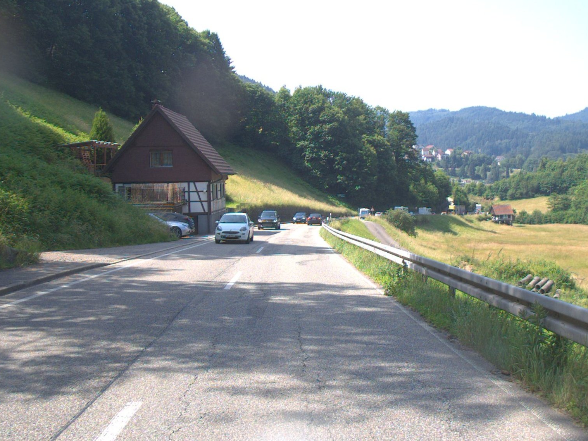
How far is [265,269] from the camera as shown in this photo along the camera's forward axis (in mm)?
17285

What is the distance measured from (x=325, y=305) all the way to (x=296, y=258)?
11.3 m

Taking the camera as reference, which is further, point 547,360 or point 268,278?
point 268,278

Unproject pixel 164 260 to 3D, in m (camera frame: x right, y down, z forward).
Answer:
(-4.12, 1.22, 19.96)

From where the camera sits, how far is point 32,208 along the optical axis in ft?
75.1

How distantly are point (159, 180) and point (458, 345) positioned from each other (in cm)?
3778

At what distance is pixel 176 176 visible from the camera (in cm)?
4334

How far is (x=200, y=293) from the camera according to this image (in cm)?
1216

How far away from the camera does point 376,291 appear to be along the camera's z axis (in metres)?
12.7

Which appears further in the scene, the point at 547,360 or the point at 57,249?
the point at 57,249

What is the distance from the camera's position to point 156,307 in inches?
408

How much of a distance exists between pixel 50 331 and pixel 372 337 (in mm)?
4194

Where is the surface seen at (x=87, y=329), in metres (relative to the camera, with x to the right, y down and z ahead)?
(-2.76, 1.38, 8.43)

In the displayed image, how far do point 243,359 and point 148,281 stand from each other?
26.0 ft

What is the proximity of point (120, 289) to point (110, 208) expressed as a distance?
1842cm

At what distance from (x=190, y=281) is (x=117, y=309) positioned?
13.5 feet

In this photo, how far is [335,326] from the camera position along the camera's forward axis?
8760 millimetres

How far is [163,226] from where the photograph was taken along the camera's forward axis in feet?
110

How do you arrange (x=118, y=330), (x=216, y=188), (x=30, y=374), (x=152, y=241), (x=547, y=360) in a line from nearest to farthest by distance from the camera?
1. (x=547, y=360)
2. (x=30, y=374)
3. (x=118, y=330)
4. (x=152, y=241)
5. (x=216, y=188)

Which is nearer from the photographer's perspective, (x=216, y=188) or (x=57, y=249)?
(x=57, y=249)

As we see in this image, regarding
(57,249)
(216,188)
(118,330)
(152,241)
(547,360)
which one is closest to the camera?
(547,360)

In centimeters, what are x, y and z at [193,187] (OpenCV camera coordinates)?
(-693, -218, 4344)

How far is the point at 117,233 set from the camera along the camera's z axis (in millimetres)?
27567
